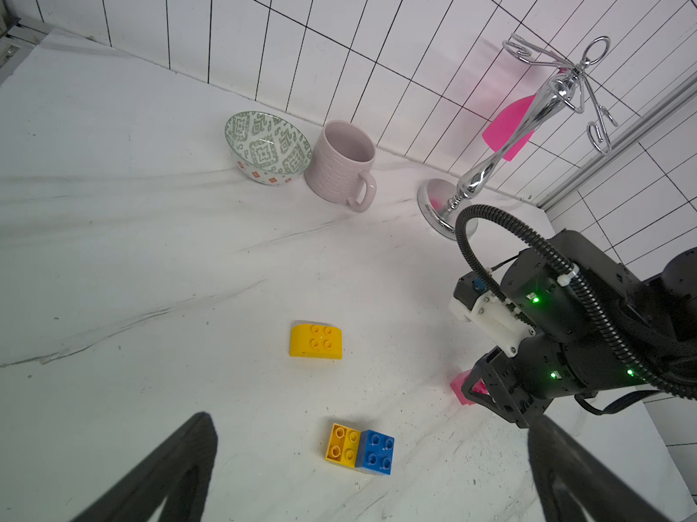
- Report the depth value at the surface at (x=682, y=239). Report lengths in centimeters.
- approx. 58.6 centimetres
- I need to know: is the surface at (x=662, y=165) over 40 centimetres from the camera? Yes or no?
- yes
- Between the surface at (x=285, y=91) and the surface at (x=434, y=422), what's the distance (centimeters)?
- approx. 56.0 centimetres
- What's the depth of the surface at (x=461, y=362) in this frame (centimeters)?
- approx. 43.7 centimetres
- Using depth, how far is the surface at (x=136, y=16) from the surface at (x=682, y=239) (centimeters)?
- approx. 109.2 centimetres
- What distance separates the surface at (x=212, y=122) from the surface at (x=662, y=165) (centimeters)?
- approx. 96.4 centimetres
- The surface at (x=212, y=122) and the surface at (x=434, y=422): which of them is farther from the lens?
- the surface at (x=212, y=122)
